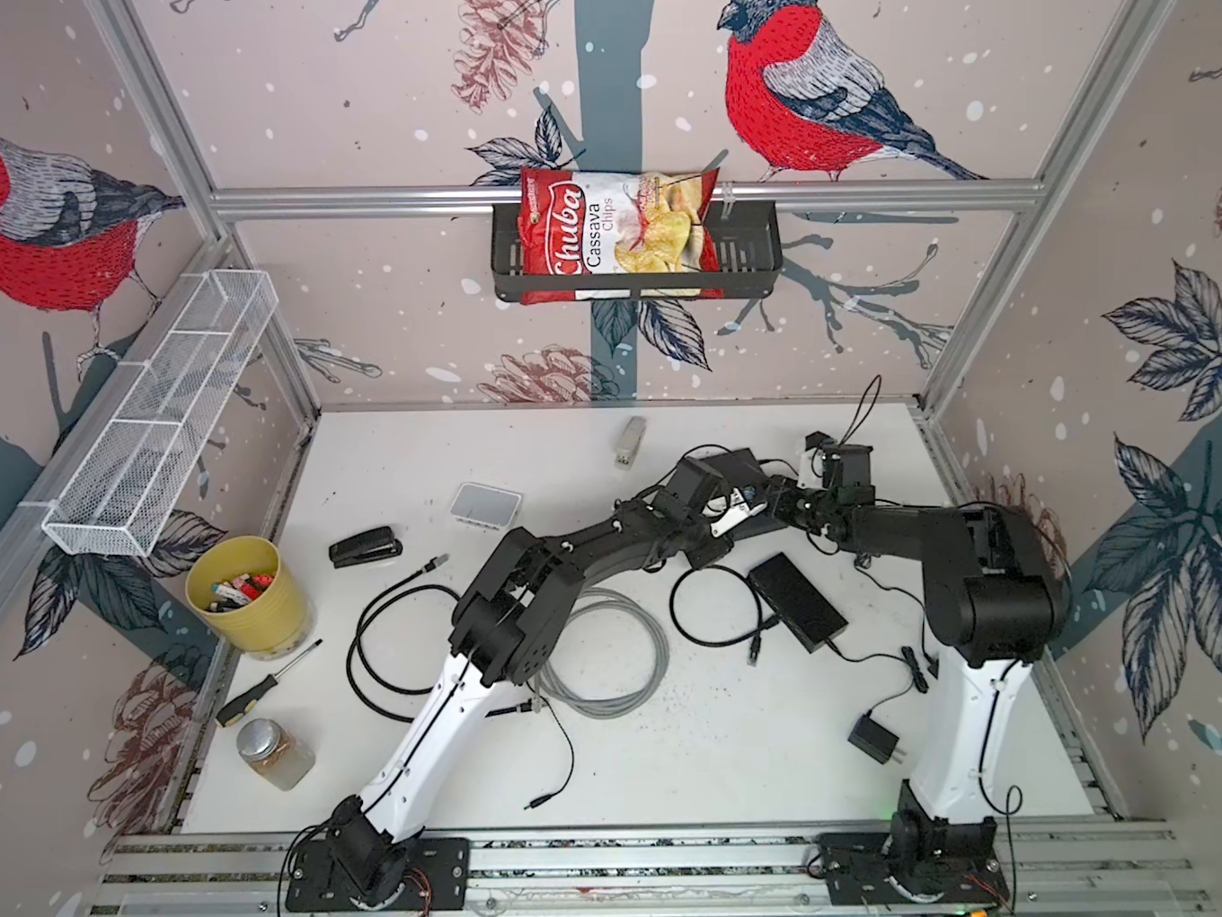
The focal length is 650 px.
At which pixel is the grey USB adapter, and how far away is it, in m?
(632, 432), 1.147 m
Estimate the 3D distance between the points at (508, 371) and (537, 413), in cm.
10.0
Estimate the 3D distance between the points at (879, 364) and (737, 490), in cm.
49.2
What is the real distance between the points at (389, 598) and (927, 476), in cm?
92.2
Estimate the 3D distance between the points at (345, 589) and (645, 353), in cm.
64.9
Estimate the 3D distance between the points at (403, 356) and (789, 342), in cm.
70.0
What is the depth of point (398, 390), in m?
1.253
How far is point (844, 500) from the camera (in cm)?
87.0
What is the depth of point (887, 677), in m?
0.902
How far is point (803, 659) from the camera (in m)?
0.916
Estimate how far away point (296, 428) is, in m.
1.266
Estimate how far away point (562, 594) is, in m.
0.613
